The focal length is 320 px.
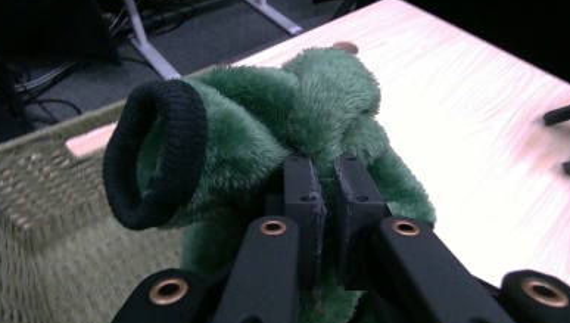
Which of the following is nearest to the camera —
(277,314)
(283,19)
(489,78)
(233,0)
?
(277,314)

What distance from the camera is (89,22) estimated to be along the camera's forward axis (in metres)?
1.244

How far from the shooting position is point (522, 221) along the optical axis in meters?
0.385

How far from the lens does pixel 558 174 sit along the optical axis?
43.1 cm

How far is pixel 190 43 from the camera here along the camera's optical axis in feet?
5.720

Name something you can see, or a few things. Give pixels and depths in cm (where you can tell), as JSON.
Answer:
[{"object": "dark ribbed cuff", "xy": [156, 152]}, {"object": "green fleece garment", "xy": [304, 118], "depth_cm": 10.4}]

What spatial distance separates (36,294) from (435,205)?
439mm

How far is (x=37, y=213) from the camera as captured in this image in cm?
34.9

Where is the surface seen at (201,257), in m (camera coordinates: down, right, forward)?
(0.034, -0.030, 0.114)

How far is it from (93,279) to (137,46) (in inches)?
63.80

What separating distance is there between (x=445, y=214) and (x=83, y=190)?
42.7cm

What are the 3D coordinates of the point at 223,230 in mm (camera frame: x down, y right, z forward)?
(24, -21, 112)

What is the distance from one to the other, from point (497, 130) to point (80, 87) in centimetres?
166.5

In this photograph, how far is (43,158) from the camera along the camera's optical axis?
0.317 meters

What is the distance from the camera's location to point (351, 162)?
0.098m

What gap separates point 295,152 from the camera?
0.110 meters

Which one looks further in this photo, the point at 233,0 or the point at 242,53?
the point at 233,0

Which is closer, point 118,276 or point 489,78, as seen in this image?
point 118,276
